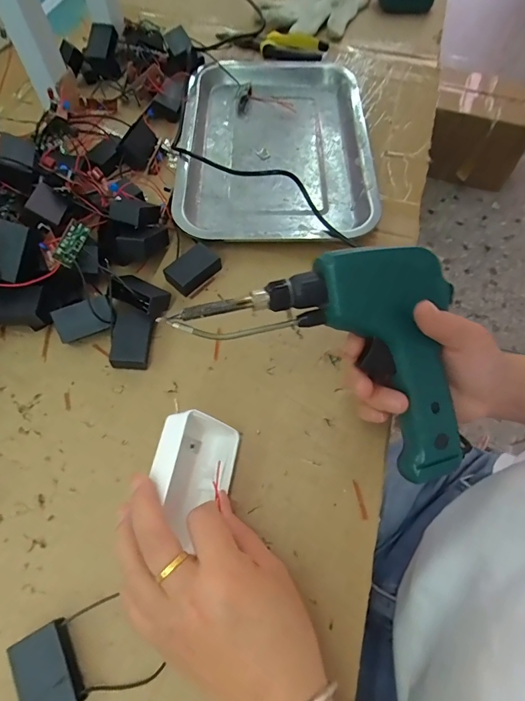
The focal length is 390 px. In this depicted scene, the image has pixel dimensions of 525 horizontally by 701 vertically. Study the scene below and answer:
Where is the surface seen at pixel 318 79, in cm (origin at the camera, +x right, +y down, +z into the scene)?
(7.5, -36.5, 52.7)

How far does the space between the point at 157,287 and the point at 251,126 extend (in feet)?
0.856

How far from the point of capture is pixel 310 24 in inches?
23.36

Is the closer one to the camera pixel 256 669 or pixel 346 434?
pixel 256 669

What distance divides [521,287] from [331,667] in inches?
61.52

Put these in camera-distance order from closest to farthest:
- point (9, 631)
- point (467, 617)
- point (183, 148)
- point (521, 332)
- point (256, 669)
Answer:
point (256, 669)
point (467, 617)
point (9, 631)
point (183, 148)
point (521, 332)

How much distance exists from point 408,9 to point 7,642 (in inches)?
37.74

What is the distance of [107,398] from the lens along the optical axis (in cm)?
32.5

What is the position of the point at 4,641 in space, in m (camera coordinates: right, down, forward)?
(-0.166, 0.187, 0.252)

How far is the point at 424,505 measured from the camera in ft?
1.260

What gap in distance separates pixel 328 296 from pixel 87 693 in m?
0.281

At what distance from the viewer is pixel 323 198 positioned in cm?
43.2

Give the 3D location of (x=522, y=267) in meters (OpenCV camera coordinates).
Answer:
(0.979, -0.313, 1.471)

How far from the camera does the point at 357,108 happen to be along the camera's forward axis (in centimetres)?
47.3

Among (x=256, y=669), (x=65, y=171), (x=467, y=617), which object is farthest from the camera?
(x=65, y=171)

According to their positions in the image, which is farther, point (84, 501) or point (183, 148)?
point (183, 148)

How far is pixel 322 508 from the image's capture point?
0.288 meters

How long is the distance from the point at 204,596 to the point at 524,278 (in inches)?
65.27

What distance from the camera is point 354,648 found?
0.250 m

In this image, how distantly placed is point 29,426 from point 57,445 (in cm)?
3.0

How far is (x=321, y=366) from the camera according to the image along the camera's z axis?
33.8cm

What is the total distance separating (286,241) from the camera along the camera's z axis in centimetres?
38.1
